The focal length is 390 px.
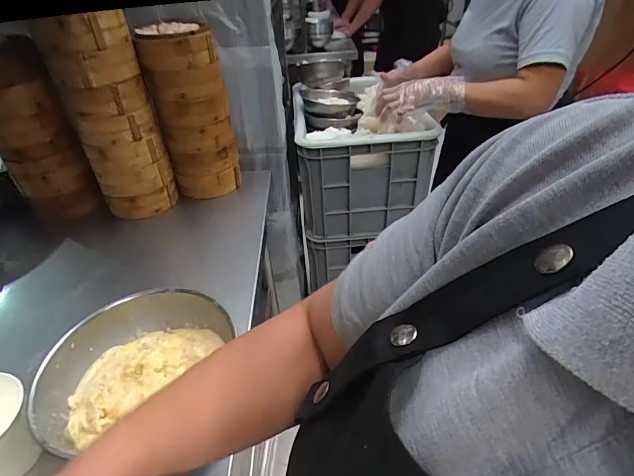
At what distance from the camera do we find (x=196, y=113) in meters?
0.76

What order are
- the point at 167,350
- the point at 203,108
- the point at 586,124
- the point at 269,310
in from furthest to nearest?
the point at 269,310 → the point at 203,108 → the point at 167,350 → the point at 586,124

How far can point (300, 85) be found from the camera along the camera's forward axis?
1216mm

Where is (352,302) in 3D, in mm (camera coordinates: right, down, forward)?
(25, 46, 274)

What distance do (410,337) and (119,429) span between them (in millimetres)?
238

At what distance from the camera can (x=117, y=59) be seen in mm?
642

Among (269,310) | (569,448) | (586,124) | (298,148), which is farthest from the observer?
(269,310)

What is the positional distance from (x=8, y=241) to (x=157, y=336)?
53.8cm

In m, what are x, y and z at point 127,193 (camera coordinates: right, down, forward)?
(-0.384, -0.090, 0.789)

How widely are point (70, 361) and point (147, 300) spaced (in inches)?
4.38

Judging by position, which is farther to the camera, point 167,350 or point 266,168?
point 266,168

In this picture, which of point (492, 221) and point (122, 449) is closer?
point (492, 221)

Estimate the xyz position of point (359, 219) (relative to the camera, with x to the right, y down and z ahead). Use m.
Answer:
(0.123, -0.055, 1.138)

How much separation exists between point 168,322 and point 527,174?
50.5 cm

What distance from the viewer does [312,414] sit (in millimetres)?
229

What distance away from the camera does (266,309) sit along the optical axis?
3.607 feet

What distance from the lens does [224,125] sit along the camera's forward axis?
83.1cm

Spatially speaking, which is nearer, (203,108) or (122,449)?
(122,449)

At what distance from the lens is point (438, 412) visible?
159 mm

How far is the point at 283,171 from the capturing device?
40.13 inches

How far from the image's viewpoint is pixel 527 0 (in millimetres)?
826

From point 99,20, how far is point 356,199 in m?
0.71

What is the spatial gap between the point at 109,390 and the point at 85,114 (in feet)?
1.58
